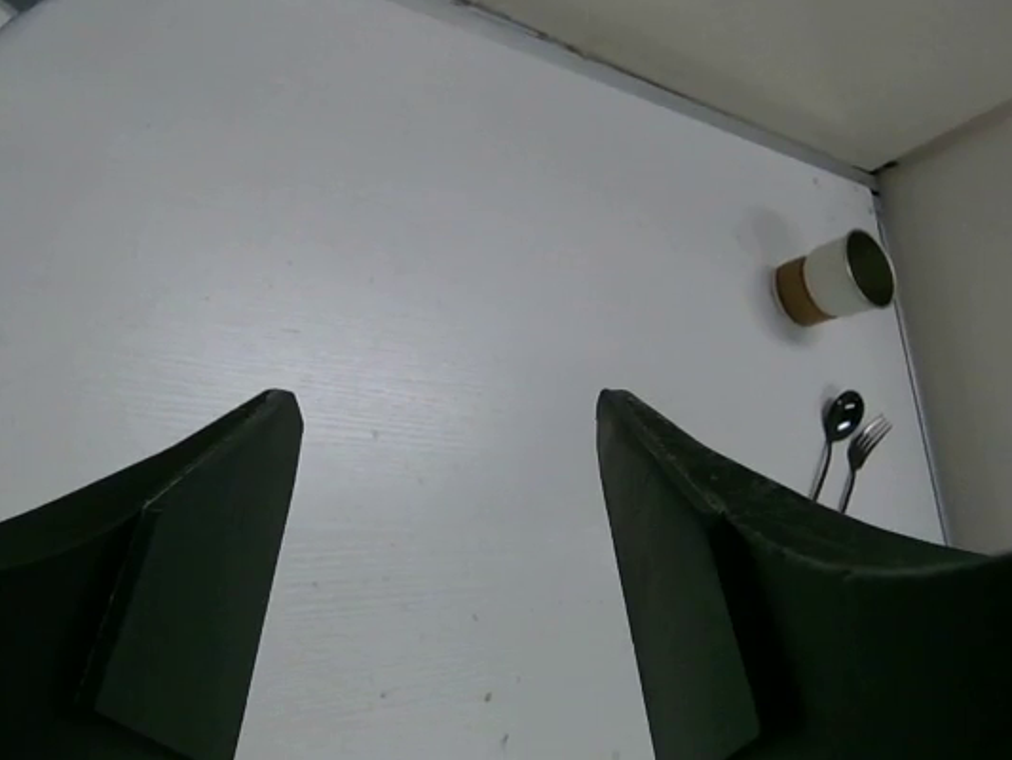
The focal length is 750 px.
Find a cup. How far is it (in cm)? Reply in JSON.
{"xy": [843, 278], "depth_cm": 66.0}
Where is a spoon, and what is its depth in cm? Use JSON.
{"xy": [843, 411], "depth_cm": 71.4}
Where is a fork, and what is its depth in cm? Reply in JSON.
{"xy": [874, 434], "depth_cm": 74.0}
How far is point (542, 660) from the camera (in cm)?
47.2
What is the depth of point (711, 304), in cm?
66.1
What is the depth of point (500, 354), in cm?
51.9
